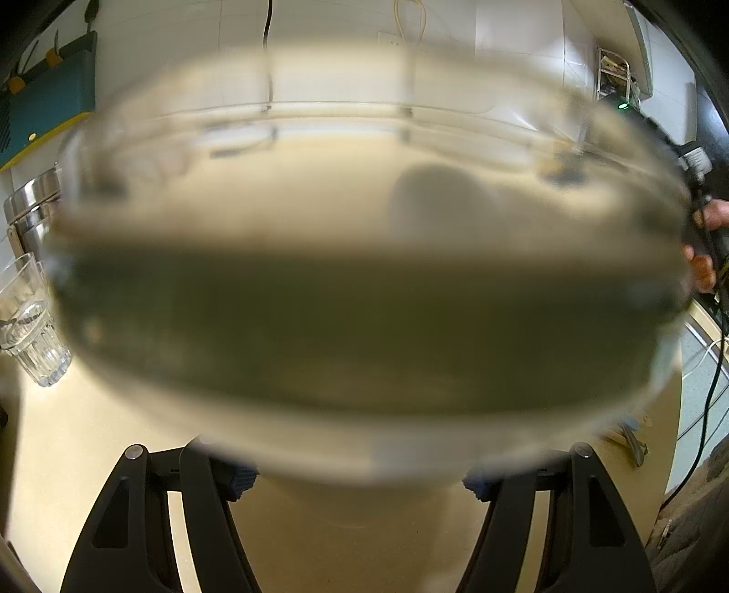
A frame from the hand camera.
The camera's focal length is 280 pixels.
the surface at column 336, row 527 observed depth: 110 mm
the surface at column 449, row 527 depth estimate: 108 mm
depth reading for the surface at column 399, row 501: 122 mm
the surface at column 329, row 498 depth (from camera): 123 mm
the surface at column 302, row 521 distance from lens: 112 mm
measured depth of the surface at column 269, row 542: 100 mm
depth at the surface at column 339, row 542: 104 mm
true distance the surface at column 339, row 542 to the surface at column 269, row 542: 36 mm
